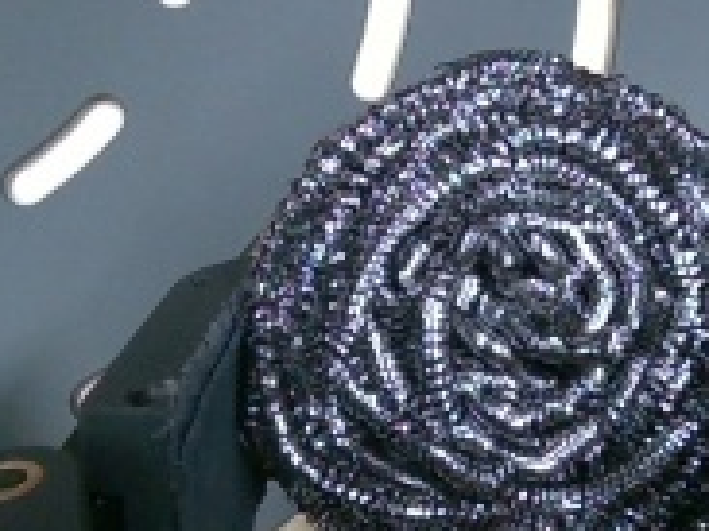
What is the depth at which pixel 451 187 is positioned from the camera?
0.083 m

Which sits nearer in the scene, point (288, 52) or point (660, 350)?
point (660, 350)

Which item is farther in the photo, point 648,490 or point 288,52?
point 288,52

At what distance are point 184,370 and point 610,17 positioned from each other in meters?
0.123

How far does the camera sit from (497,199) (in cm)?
8.2

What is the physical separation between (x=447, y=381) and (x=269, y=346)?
19 millimetres

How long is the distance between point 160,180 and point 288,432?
86mm

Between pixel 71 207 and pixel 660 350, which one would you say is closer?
pixel 660 350

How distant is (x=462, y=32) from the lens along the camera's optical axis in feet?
0.529

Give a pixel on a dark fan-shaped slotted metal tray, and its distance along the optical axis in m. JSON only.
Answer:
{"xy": [1, 13], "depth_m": 0.162}

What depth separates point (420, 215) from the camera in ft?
0.273

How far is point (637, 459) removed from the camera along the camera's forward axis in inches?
3.12

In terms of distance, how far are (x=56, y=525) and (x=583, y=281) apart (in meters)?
0.050

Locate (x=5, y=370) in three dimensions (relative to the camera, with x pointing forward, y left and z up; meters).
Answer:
(0.155, 0.061, -0.018)

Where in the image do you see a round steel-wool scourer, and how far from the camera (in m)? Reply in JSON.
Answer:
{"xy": [517, 331], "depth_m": 0.080}

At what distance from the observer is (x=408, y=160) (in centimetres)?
8.4

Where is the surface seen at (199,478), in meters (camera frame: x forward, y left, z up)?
(0.076, 0.013, -0.019)

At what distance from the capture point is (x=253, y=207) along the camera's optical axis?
6.21 inches

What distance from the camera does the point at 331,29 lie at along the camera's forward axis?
0.162m
